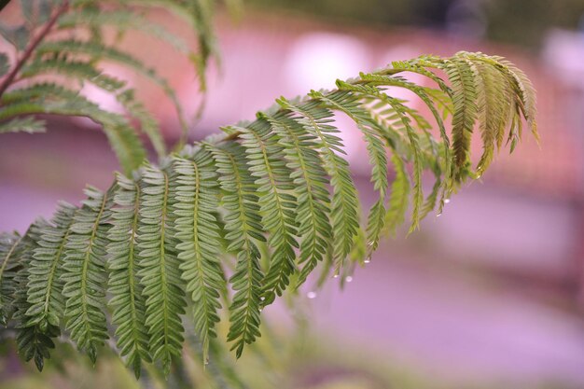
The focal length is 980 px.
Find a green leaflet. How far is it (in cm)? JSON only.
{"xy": [242, 243], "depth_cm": 36.9}
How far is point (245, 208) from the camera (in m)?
0.375
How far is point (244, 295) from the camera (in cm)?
36.2
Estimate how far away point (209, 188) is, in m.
0.392
